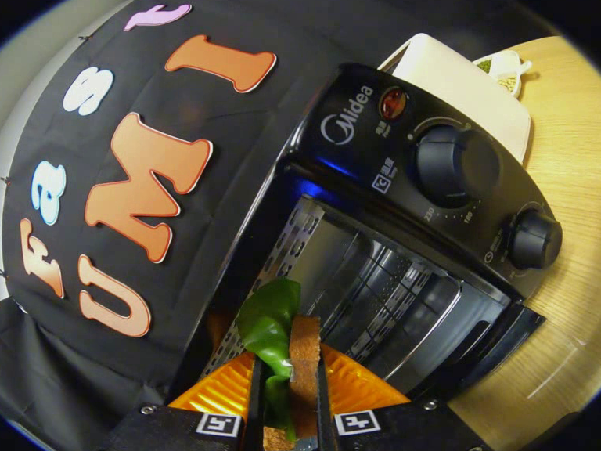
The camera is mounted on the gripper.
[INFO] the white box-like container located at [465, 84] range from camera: 0.13 m
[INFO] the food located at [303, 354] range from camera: 0.11 m
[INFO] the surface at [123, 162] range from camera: 0.50 m
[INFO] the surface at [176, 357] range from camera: 0.60 m
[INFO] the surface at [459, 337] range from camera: 0.13 m
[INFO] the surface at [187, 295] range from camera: 0.57 m
